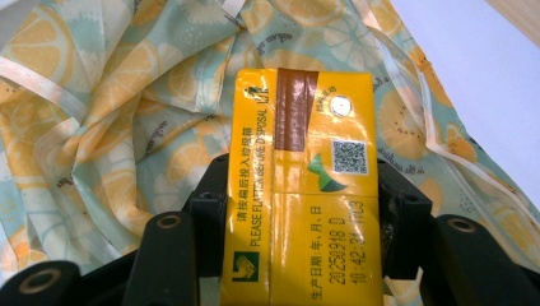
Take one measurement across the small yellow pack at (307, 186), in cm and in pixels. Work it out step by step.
Physical size: about 4.2 cm
Opposite edges: (228, 186), (376, 187)
Size in the image = sqrt((376 - 228)^2 + (187 - 186)^2) = 148 px
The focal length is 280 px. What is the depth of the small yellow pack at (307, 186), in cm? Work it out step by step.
Depth = focal length * physical size / size in the image = 280 * 4.2 / 148 = 7.9 cm
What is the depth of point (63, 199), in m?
0.12
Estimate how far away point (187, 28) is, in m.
0.15
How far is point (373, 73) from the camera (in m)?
0.18
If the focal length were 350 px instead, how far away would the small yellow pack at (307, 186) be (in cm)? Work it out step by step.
Depth = focal length * physical size / size in the image = 350 * 4.2 / 148 = 9.9 cm
